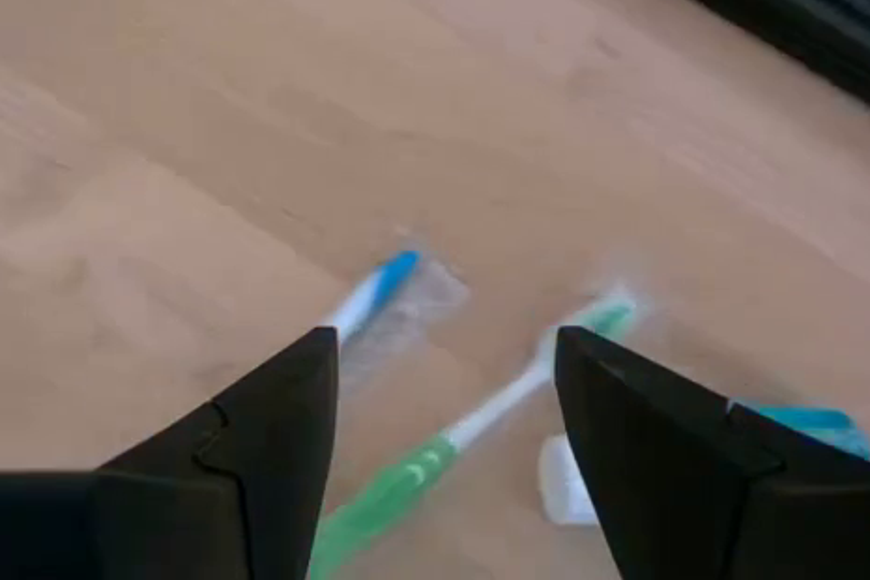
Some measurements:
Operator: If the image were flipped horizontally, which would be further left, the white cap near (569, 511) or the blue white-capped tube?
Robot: the white cap
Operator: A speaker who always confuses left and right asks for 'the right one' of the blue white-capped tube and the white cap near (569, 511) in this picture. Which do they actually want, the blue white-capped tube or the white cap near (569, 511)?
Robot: the blue white-capped tube
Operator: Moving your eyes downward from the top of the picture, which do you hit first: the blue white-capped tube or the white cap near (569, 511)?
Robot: the blue white-capped tube
